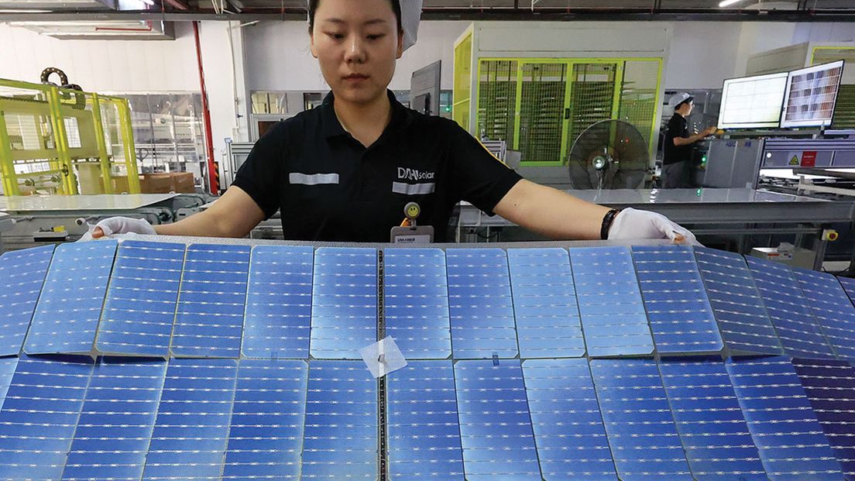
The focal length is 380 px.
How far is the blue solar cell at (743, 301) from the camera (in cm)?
79.6
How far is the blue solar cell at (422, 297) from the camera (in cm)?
77.9
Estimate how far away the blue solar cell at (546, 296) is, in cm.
78.0
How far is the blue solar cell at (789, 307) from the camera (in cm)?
81.9
